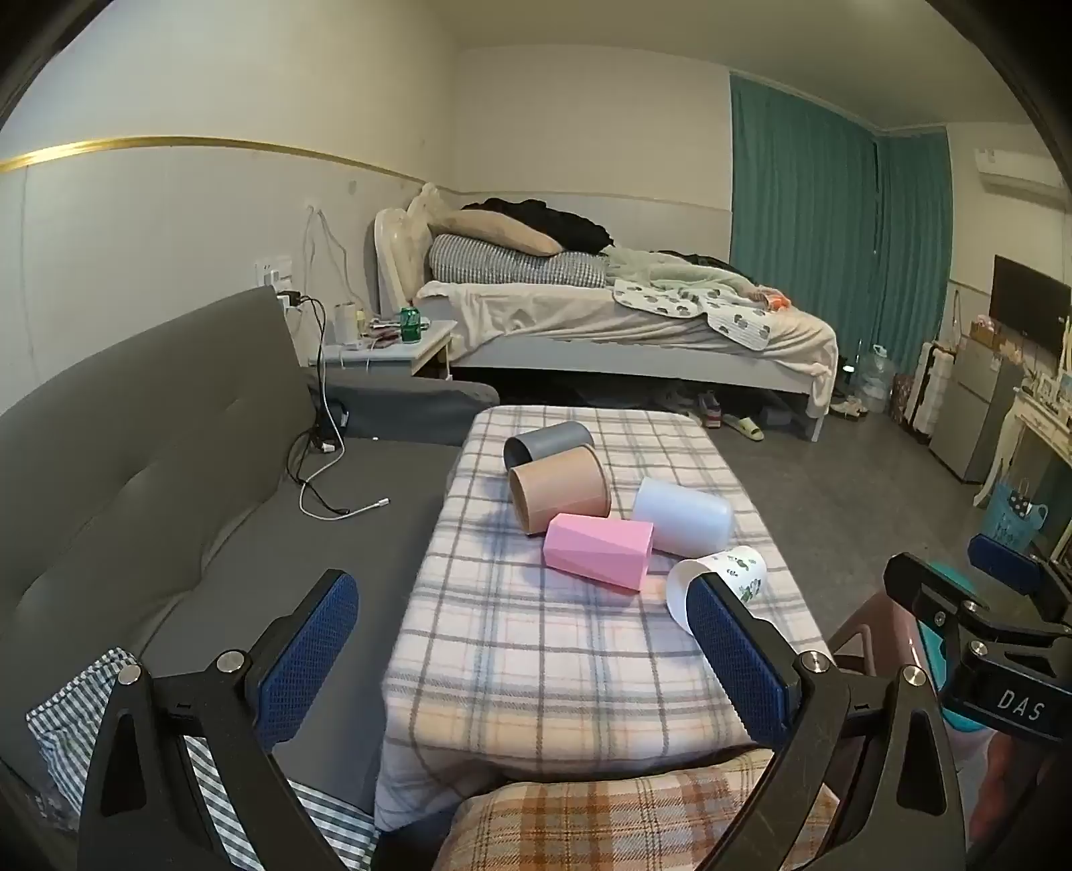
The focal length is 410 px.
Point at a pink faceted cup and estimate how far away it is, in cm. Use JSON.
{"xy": [597, 548], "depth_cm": 35.7}
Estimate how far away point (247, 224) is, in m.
0.80
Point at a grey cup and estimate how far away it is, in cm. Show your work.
Pixel: (545, 442)
Opposite edges: (504, 455), (588, 430)
Span in the image = √((588 − 504)² + (455 − 430)²) = 88 px
True span ≈ 11.5 cm
Depth = focal length × true span / span in the image = 410 × 11.5 / 88 = 53.6 cm
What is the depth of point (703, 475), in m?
0.55
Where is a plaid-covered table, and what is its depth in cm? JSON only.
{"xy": [537, 657], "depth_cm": 31.1}
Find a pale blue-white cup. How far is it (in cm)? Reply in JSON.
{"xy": [682, 516], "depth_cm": 37.9}
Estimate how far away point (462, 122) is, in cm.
241.0
